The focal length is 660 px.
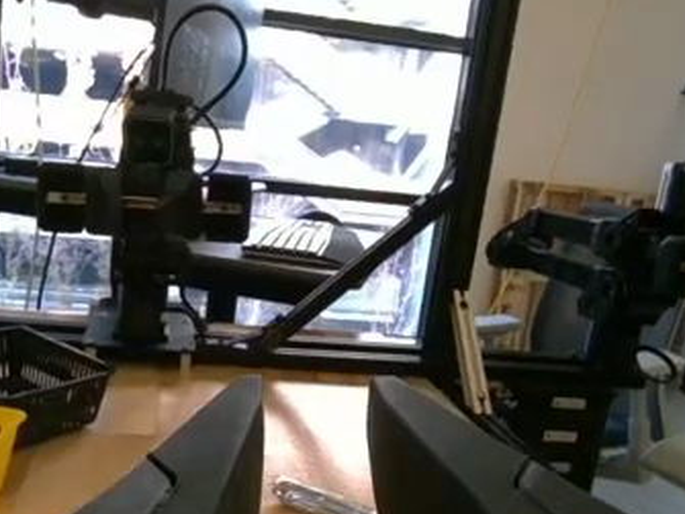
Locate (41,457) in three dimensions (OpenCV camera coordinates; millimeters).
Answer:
(-235, 157, 484)

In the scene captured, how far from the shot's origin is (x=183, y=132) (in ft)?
2.009

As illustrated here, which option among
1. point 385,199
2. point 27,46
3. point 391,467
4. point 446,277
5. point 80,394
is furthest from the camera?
point 385,199

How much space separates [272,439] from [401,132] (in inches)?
105.41

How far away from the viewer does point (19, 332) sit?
618mm

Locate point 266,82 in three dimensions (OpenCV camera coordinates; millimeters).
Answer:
(-343, -767, 2948)

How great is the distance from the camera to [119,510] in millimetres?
59

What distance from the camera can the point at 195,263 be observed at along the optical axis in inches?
40.32

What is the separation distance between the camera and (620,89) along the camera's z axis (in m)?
2.929

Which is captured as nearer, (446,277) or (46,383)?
(46,383)

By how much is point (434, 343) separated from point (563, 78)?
7.732 ft

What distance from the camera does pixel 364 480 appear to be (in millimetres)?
539

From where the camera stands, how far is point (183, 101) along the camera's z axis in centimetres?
63.8

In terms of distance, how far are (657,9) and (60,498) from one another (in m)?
3.082

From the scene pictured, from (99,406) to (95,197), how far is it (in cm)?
18.5

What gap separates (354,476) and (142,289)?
1.089 feet

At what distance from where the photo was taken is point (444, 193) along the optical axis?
78.2 cm

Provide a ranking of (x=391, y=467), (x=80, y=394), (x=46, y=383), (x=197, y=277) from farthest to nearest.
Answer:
1. (x=197, y=277)
2. (x=46, y=383)
3. (x=80, y=394)
4. (x=391, y=467)

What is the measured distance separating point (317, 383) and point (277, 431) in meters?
0.143

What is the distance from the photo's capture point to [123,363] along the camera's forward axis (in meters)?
0.708

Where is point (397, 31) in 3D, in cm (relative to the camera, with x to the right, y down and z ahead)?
(23.1, -99.7, 304.7)

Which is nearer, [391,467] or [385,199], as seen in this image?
[391,467]

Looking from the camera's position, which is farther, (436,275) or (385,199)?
(385,199)
